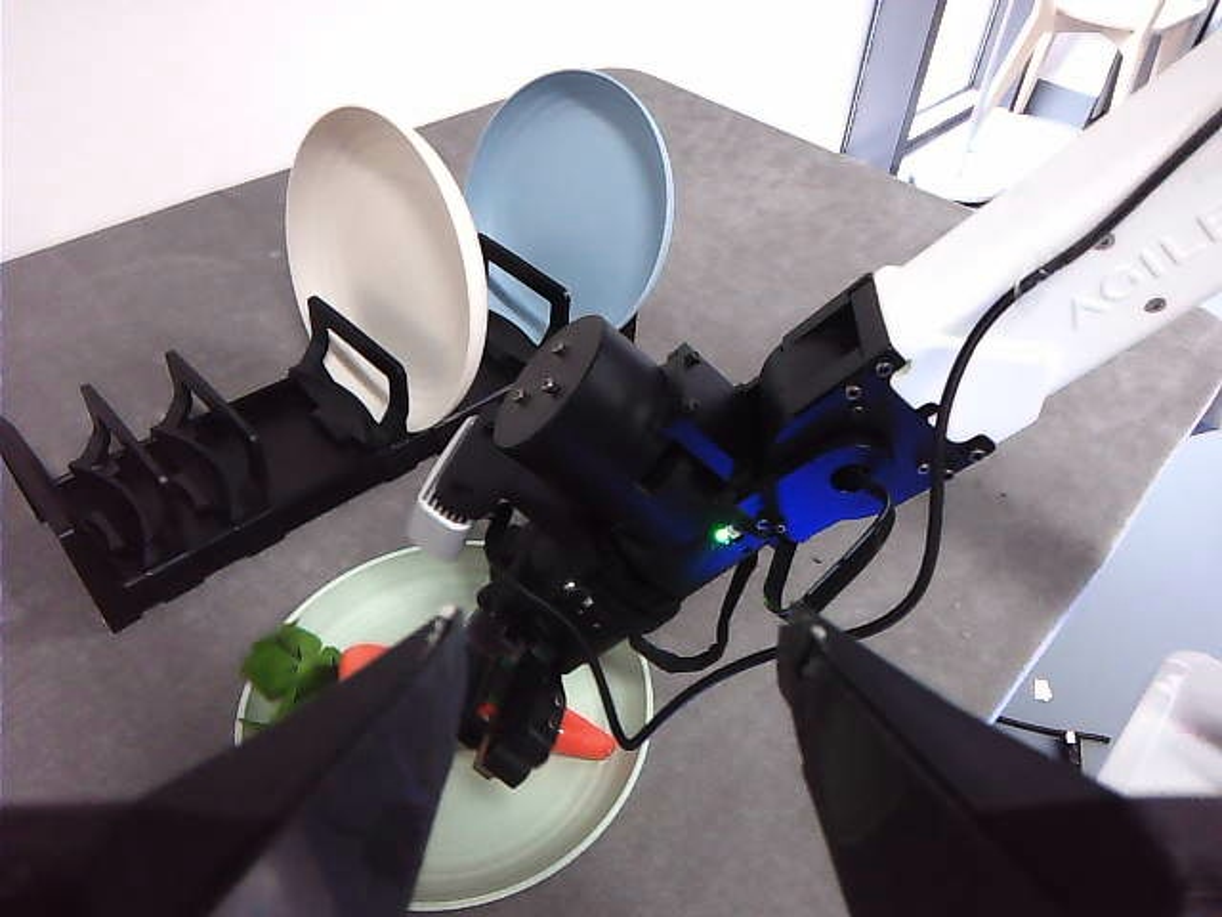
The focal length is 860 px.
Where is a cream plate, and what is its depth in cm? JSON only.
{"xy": [373, 258], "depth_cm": 58.2}
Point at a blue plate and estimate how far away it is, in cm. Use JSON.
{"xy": [583, 182], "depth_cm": 65.5}
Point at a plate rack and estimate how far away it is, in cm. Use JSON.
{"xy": [212, 469], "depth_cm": 53.6}
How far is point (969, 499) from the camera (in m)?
0.590
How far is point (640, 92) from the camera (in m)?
1.059
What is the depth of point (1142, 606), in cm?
142.0
